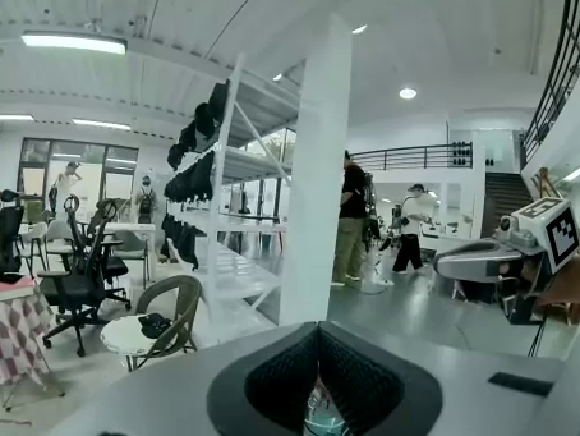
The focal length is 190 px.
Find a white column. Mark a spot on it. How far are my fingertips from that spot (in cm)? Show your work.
Where the fingertips would meet: pixel (326, 318), depth ~ 11.0 cm
White column: pixel (327, 76), depth ~ 105.0 cm
Ahead = object depth - fingertip depth = 105.0 - 11.0 = 94.0 cm
Right of the fingertips ~ 8.4 cm
Down from the fingertips ~ -104.5 cm
Distance = sqrt(ahead**2 + right**2 + down**2) = sqrt(94.0**2 + 8.4**2 + (-104.5)**2) = 140.8 cm
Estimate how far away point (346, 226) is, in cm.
245.8
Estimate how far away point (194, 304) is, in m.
0.87
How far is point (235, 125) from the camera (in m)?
1.58
